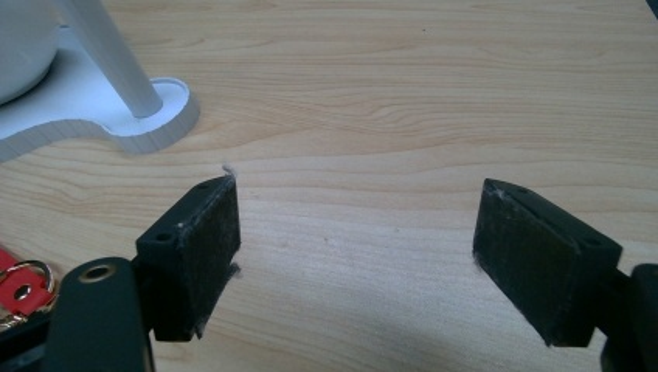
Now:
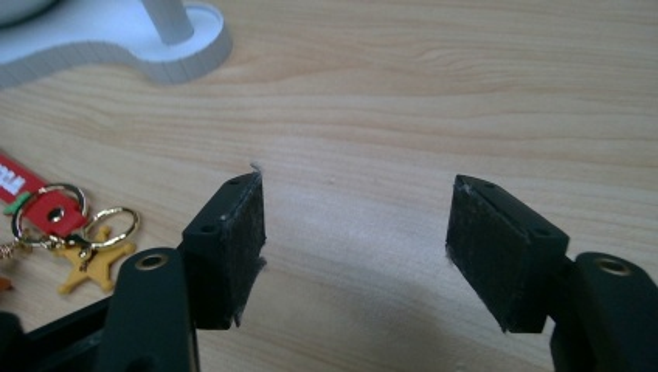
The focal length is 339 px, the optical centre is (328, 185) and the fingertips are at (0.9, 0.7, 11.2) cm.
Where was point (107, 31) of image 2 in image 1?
[84, 109]
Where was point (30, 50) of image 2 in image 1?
[14, 129]
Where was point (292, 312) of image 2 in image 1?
out of view
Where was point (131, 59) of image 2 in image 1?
[104, 133]
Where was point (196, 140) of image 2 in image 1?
[162, 209]
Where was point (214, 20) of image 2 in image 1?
[182, 92]
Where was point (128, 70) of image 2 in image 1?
[102, 143]
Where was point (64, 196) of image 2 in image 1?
[31, 272]
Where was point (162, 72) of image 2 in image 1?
[131, 144]
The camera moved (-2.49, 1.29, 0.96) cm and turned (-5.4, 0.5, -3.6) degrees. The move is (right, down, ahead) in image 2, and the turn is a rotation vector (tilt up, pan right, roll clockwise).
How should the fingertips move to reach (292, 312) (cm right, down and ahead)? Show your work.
In image 1: out of view, so can't triangulate
Estimated depth: about 12.3 cm
Right of the camera = (x - centre x) * depth / focal length = (292 - 328) * 12.3 / 339 = -1.3 cm
Down from the camera = (y - centre y) * depth / focal length = (312 - 185) * 12.3 / 339 = 4.6 cm
Offset = (right, down, depth) - fingertips = (-1.3, 4.6, 12.3) - (0.9, 0.7, 11.2) = (-2.2, 3.9, 1.1) cm
If I closed now, would that point be between the fingertips? no
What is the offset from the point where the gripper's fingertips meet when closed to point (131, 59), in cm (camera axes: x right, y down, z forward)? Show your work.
In image 1: (104, 133)
Lens distortion: small
Corrected for the turn = (104, 133) rotated by (5.4, -0.5, 3.6) degrees = (100, 85)
Disparity in x = 100 - 131 = -31 px
Pixels from centre = 100 - 328 = -228 px
Depth = (focal length * move right - pixels from centre * move ahead) / disparity = (339 * (-2.49) - (-228) * 0.96) / (-31) = (-844.11 - (-218.88)) / (-31) = -625.23 / (-31) = 20.2 cm
Right of the camera: about -11.9 cm
Down from the camera: about -7.6 cm
Offset = (right, down, depth) - fingertips = (-11.9, -7.6, 20.2) - (0.9, 0.7, 11.2) = (-12.8, -8.3, 9.0) cm
If I closed now, would that point be between the fingertips? no
